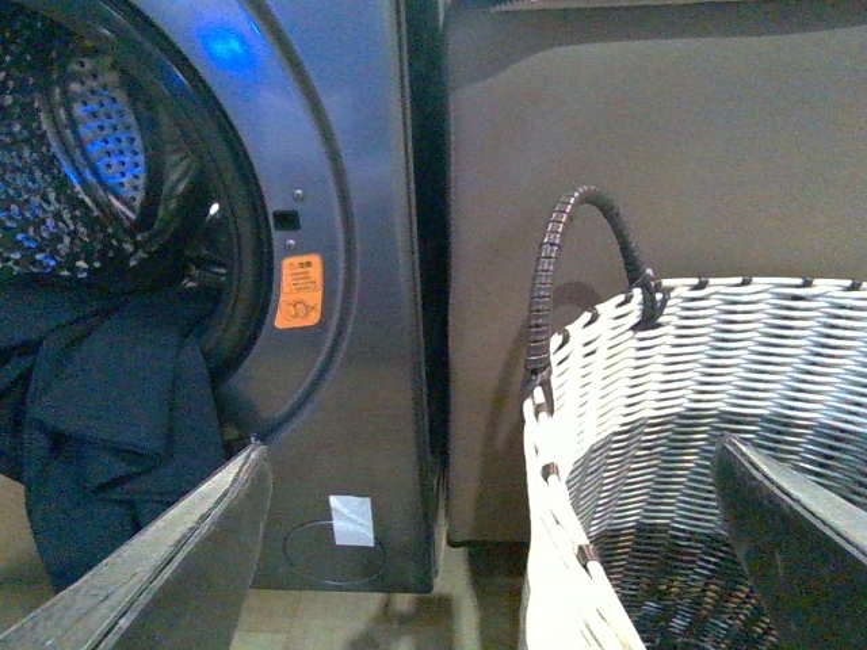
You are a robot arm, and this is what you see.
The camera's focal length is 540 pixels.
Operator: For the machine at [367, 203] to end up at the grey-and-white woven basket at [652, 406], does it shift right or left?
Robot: Right.
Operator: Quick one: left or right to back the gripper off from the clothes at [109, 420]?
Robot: Right.
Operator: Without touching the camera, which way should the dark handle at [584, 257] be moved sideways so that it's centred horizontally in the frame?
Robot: Left.
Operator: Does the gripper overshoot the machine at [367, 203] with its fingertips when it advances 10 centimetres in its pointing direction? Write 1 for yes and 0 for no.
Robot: 0
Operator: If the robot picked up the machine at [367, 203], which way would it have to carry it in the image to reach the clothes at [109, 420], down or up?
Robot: Down.
